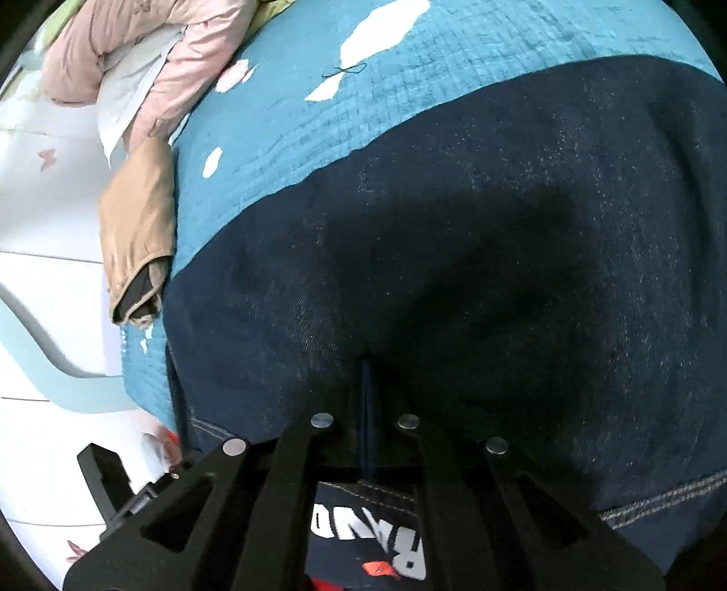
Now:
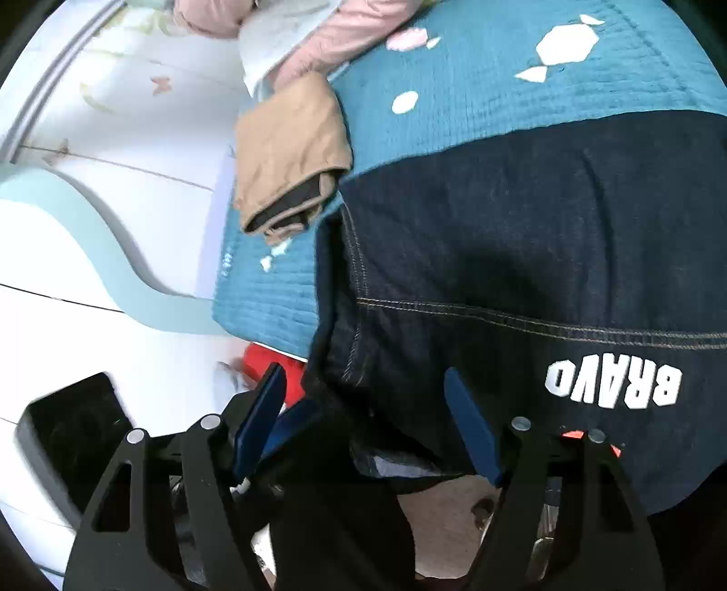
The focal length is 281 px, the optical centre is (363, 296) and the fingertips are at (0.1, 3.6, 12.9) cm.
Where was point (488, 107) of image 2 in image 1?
[270, 156]
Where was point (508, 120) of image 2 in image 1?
[284, 172]
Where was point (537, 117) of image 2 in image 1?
[315, 157]
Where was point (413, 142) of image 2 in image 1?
[211, 216]
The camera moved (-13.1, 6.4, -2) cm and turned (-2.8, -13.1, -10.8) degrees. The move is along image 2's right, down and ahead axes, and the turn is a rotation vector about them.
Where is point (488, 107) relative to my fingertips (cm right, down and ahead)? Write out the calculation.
Match in image 1: (270, 156)
Lens distortion: too large to triangulate
Depth ~ 21.1 cm
Right of the camera ~ 12.4 cm
Down from the camera ~ -18.7 cm
Offset = (right, down, depth) - fingertips = (12.4, -18.7, 21.1) - (0.1, 3.6, 12.9) = (12.3, -22.3, 8.2) cm
Between the fingers? no
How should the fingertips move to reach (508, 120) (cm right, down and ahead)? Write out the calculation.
Match in image 1: (284, 172)
Lens distortion: too large to triangulate
Depth ~ 19.6 cm
Right of the camera ~ 13.4 cm
Down from the camera ~ -16.2 cm
Offset = (right, down, depth) - fingertips = (13.4, -16.2, 19.6) - (0.1, 3.6, 12.9) = (13.3, -19.8, 6.7) cm
Between the fingers? no
